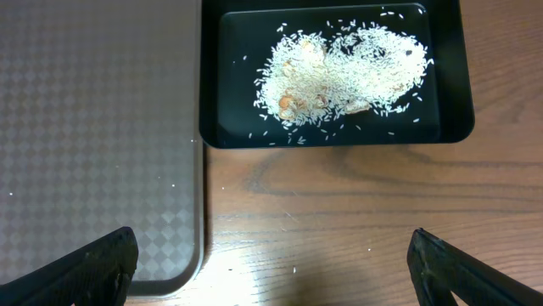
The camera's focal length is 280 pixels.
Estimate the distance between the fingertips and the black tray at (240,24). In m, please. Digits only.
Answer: 0.30
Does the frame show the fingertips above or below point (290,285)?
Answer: above
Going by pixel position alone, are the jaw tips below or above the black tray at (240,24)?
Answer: below
